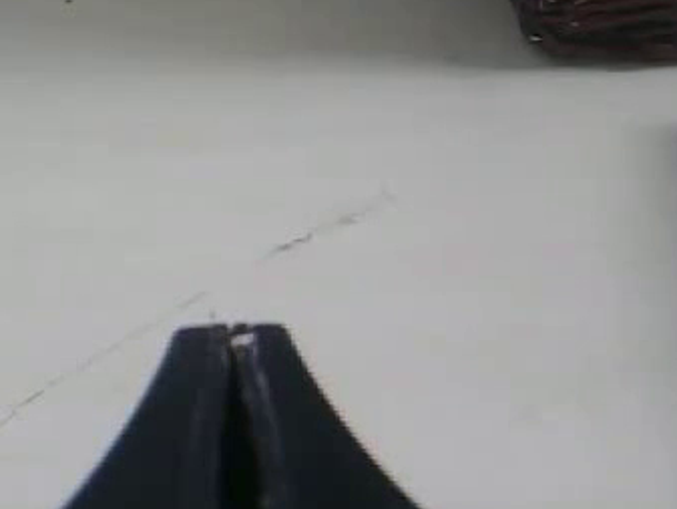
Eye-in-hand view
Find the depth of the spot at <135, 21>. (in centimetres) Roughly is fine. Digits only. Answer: 52
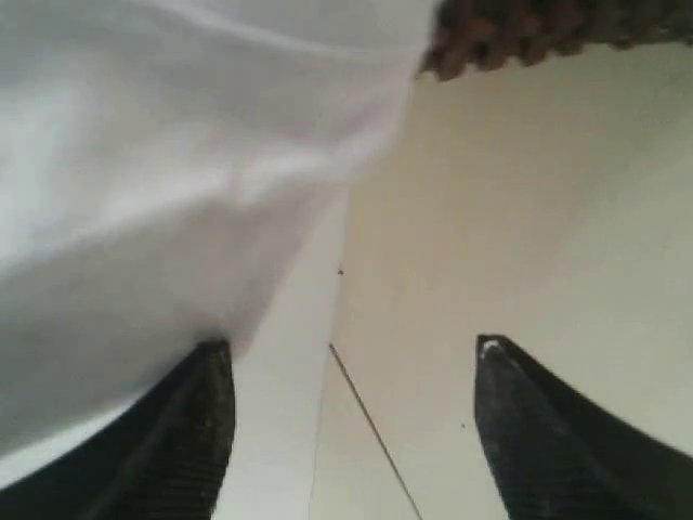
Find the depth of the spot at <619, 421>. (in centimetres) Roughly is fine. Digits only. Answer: 8
